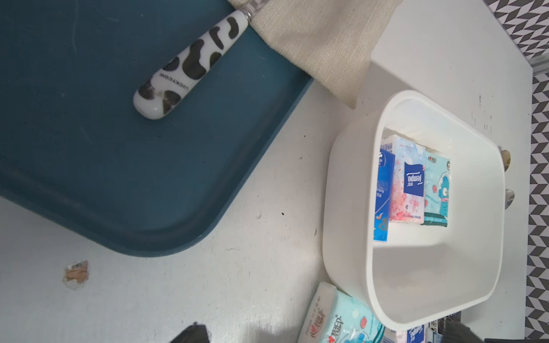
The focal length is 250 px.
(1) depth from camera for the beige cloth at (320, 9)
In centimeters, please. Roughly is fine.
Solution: It's roughly 19 cm from the lens.
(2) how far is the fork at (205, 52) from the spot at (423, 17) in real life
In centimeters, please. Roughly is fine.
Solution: Around 30 cm, point to point.
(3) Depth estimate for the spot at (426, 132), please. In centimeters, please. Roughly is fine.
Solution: I'd say 25 cm.
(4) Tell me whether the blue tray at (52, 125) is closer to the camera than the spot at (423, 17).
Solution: Yes.
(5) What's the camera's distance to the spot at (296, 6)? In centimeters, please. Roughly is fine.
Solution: Somewhere near 19 cm.
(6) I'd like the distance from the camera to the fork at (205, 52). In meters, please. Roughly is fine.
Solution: I'd say 0.15 m.
